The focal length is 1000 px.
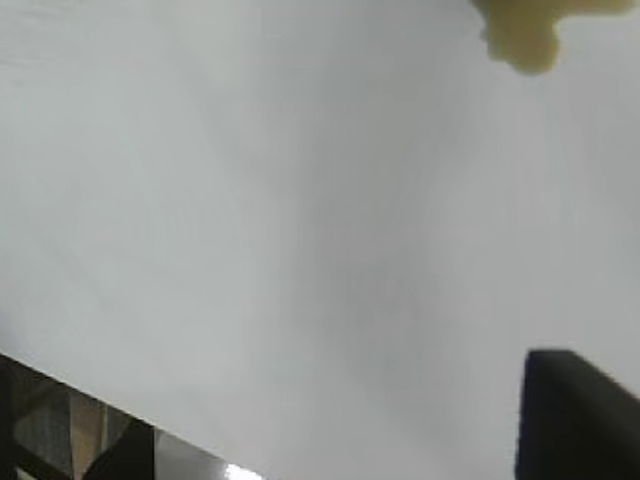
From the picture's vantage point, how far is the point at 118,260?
42.8cm

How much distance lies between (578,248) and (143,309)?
0.192m

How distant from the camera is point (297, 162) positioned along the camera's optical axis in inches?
14.33

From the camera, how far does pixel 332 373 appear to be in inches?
15.50

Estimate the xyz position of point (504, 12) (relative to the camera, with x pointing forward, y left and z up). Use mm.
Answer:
(308, -56, 70)

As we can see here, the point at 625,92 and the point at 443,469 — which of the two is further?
the point at 443,469

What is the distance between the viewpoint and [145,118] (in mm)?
390

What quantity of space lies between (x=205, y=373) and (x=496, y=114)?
0.178 m

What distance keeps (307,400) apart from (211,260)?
6.8 centimetres

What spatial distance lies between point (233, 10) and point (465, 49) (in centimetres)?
8.7

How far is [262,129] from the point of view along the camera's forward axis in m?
0.366

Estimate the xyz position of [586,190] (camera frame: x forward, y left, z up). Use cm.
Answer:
(31.7, -8.2, 1.6)

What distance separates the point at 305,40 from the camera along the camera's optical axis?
0.343 m

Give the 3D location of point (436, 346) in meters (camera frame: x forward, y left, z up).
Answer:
(0.366, -0.041, -0.038)

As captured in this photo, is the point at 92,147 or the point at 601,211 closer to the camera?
the point at 601,211

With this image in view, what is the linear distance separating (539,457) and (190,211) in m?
0.292

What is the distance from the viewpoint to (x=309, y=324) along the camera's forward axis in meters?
0.390

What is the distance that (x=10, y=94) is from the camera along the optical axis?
16.63 inches

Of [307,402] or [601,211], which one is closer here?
[601,211]

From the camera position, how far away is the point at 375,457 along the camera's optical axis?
400 millimetres

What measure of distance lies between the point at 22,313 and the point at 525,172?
0.262m
